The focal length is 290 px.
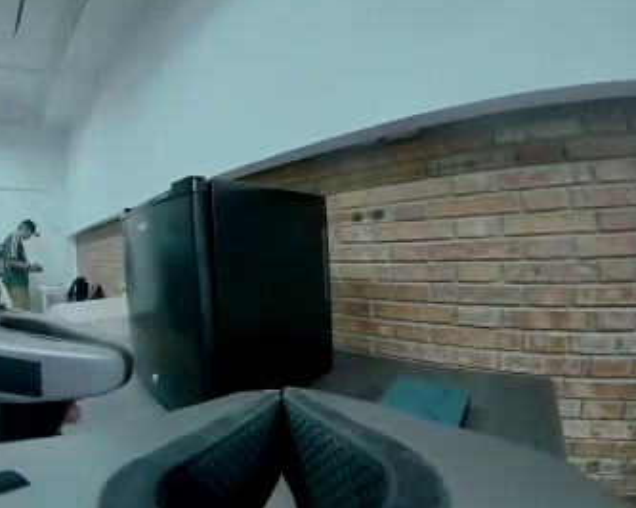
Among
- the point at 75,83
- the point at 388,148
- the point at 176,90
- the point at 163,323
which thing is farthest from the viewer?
the point at 75,83

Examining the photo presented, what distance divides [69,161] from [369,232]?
442.0 cm

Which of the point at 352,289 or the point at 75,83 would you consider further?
the point at 75,83

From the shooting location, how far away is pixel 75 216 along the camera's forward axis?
280.7cm

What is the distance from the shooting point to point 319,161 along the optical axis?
987 millimetres

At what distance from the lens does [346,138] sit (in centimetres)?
81.1

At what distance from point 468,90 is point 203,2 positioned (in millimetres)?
1502

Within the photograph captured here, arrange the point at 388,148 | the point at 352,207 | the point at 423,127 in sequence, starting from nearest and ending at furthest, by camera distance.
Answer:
1. the point at 423,127
2. the point at 388,148
3. the point at 352,207

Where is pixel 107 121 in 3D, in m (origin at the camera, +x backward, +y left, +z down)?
(-2.046, 1.862, -1.201)

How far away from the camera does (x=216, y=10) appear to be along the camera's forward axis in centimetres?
111.7

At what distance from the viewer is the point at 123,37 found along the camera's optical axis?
1.962m

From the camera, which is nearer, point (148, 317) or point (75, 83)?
point (148, 317)

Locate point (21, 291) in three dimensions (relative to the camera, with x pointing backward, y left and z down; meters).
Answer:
(-2.371, 3.450, 0.470)

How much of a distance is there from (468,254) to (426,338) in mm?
266

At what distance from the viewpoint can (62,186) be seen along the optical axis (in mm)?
3140

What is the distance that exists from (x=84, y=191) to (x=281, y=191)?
10.231ft

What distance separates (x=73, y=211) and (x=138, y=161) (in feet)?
7.582

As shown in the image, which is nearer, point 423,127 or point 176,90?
point 423,127

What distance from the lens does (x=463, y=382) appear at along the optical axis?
26.32 inches

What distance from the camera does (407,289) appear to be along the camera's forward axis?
0.838 meters

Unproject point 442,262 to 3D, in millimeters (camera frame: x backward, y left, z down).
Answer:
(-779, -345, 25)

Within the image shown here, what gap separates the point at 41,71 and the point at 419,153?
400.2 centimetres

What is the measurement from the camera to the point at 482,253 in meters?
0.718
